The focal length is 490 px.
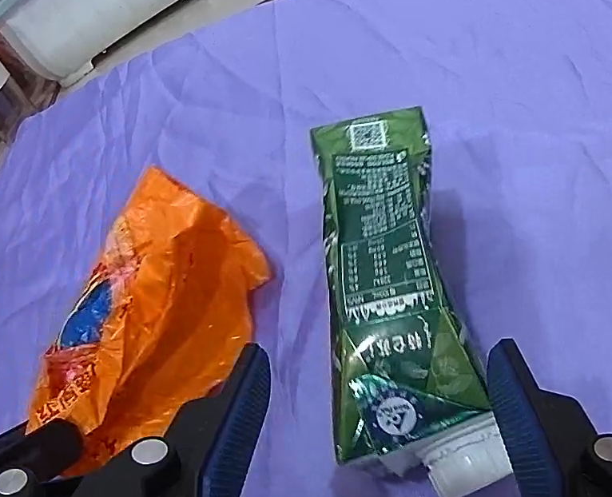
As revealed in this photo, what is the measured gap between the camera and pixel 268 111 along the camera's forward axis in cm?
31.3

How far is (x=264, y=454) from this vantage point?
0.179 meters

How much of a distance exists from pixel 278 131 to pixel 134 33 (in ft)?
1.708

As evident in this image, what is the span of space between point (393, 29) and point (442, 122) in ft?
0.372

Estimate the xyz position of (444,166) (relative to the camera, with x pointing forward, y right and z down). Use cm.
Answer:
(22.5, 6.5, -3.9)

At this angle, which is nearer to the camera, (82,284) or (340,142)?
(340,142)

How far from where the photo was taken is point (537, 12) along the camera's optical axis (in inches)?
10.55

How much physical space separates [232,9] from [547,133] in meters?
0.468

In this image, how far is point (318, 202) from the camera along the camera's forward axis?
245 mm

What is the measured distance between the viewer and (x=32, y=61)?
615 mm

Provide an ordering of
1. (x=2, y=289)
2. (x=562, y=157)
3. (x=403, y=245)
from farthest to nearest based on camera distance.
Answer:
1. (x=2, y=289)
2. (x=562, y=157)
3. (x=403, y=245)

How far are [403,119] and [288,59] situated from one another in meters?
0.199

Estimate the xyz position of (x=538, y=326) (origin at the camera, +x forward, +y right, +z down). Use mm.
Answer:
(163, 83, 29)

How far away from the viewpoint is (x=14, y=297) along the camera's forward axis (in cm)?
32.4

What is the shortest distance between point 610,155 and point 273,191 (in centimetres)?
17.0

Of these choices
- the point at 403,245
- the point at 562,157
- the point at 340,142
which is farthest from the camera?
the point at 562,157

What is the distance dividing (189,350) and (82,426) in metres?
0.057

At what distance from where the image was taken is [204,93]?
36.4 cm

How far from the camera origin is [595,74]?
219 millimetres

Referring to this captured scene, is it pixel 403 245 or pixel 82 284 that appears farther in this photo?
pixel 82 284

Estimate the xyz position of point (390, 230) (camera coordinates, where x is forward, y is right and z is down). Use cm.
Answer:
(14.7, 2.5, -0.5)

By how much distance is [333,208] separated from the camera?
158mm

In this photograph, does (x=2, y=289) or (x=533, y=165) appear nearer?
(x=533, y=165)
